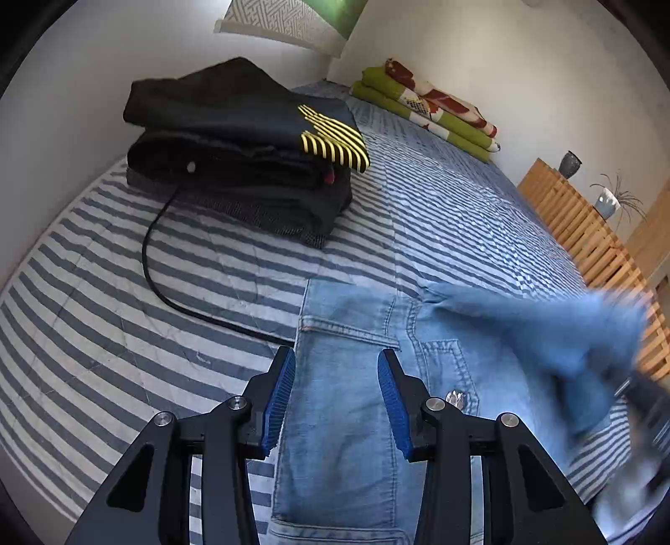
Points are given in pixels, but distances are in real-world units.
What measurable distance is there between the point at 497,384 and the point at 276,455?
22.4cm

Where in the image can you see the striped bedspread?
(105, 336)

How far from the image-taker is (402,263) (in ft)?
1.028

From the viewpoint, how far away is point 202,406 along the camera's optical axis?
0.478ft

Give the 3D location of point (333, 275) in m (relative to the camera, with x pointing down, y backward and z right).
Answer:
(-0.009, -0.261, -0.002)

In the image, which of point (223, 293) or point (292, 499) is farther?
point (223, 293)

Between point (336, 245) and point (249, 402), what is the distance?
9.36 inches

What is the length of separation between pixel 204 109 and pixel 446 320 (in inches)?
13.20

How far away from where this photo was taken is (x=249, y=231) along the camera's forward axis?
26.1 cm

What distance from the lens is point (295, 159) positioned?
0.669ft

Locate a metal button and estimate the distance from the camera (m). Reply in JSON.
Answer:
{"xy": [455, 397], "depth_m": 0.198}

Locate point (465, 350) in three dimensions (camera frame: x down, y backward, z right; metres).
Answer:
(0.068, -0.233, 0.132)

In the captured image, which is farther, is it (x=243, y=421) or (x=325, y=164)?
(x=325, y=164)

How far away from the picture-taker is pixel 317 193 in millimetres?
243

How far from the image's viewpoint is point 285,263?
250mm

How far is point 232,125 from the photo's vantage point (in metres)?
0.183

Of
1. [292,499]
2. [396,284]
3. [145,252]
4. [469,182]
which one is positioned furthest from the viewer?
[469,182]

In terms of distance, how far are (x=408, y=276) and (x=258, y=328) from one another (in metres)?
0.185

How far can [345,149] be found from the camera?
208 millimetres
